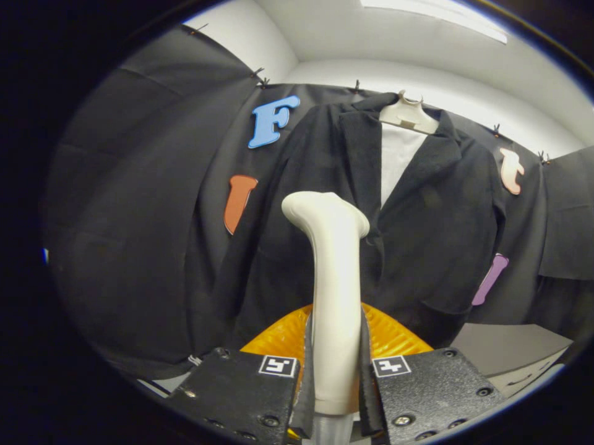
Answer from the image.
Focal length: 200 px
From the viewpoint of this photo, the black jacket at column 434, row 222 is 22.7 cm away.
The cream-coloured garment steamer at column 332, row 271 lies at roughly 11.9 cm from the camera.
Checking the point at column 455, row 117 against the point at column 251, row 283, the farther from the camera turns out to be the point at column 455, row 117.
Of the point at column 223, row 122 and the point at column 230, row 279, the one with the larger depth is the point at column 223, row 122.
The distance from the camera to the point at column 274, row 228 is 28.1 cm.
